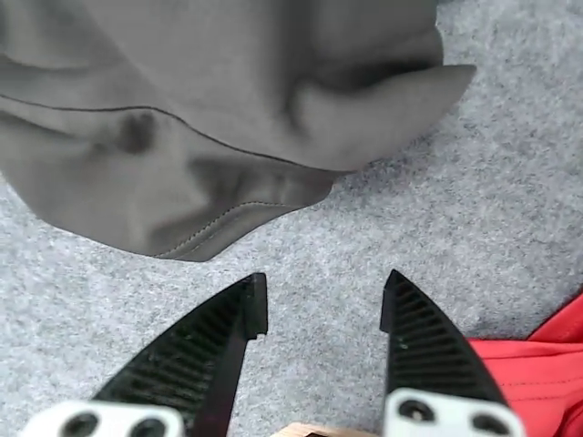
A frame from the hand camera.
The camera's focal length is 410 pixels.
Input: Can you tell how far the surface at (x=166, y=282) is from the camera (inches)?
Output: About 7.3 inches
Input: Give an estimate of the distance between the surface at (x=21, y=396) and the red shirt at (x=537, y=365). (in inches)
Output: About 9.5 inches
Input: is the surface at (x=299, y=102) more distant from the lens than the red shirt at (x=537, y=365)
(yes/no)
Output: No
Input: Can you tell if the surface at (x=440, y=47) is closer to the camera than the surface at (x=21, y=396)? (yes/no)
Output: Yes
